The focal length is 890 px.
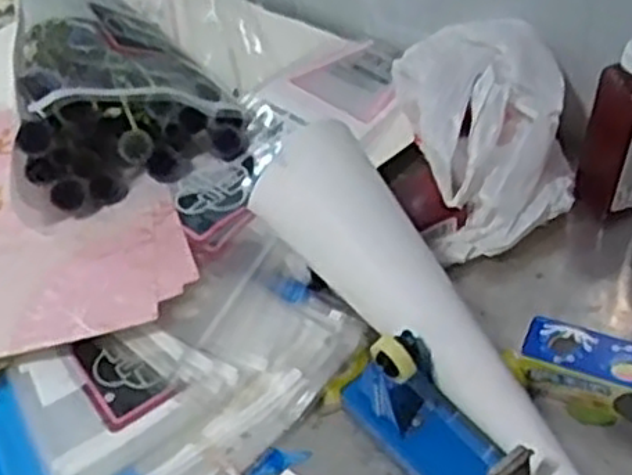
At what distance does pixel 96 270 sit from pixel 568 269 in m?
0.495

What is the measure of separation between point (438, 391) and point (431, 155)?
0.880 ft

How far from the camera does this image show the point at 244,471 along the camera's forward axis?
79.8 cm

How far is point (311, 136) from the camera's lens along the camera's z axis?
0.834 meters

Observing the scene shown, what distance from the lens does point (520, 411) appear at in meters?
0.760

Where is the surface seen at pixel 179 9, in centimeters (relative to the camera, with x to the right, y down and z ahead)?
(-19.3, -32.4, 125.6)

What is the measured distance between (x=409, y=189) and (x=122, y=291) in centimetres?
33.5

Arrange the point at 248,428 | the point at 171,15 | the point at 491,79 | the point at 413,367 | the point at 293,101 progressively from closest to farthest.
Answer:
the point at 413,367 → the point at 248,428 → the point at 491,79 → the point at 293,101 → the point at 171,15

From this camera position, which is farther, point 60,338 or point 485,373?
point 60,338

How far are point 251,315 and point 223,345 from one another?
0.040 m

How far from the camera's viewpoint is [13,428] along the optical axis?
0.832 metres

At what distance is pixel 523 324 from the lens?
2.926 feet

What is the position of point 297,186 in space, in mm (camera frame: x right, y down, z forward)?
(-17, -48, 827)

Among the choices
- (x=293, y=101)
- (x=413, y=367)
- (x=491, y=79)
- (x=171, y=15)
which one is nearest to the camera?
(x=413, y=367)

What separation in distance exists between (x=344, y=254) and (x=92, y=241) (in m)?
0.295

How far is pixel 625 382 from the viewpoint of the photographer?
30.39 inches

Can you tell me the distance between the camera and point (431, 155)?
0.919 metres

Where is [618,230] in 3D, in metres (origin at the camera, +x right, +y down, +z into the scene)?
(0.333, -0.008, 0.963)

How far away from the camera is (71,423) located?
839 millimetres

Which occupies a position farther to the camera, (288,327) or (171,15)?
(171,15)

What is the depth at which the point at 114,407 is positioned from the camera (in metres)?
0.847

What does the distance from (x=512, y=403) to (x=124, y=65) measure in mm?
547

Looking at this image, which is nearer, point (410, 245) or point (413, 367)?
point (413, 367)
